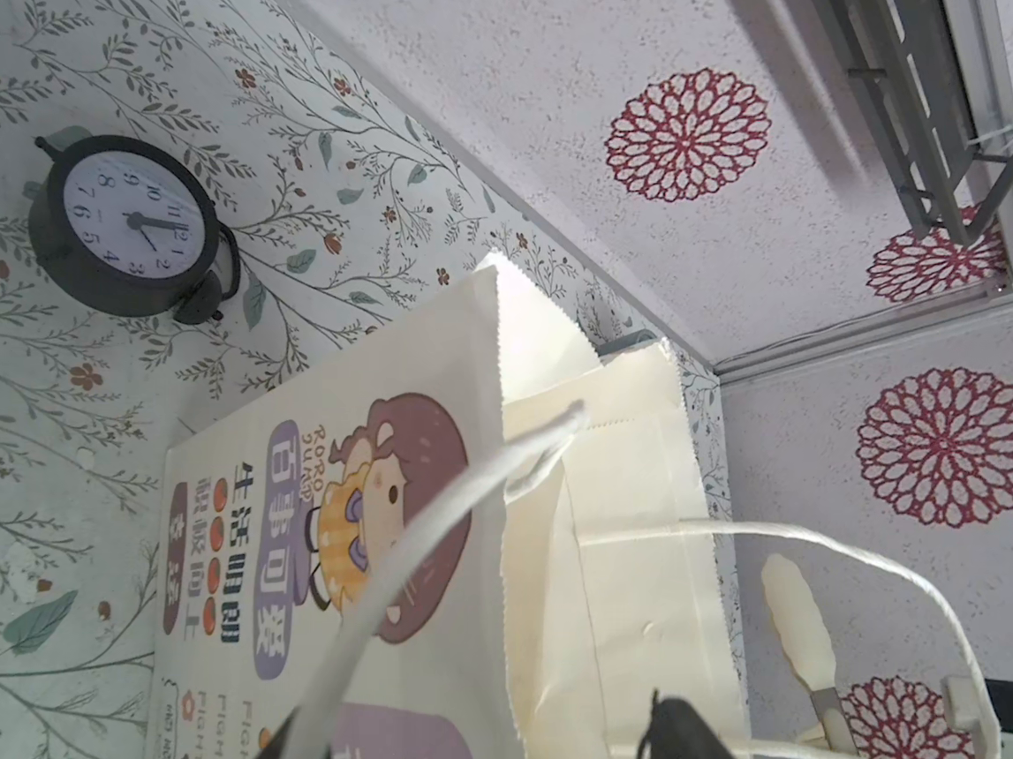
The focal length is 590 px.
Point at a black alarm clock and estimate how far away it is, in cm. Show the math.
Position in the image: (127, 233)
Endpoints: (129, 316), (143, 142)
Size in the image = √((143 − 129)² + (316 − 142)²) = 175 px
Real size ≈ 9.5 cm
Depth = focal length × real size ÷ size in the image = 590 × 9.5 ÷ 175 = 32.0 cm
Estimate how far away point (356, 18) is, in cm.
54.1
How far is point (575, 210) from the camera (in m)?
0.739
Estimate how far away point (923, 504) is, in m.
0.791
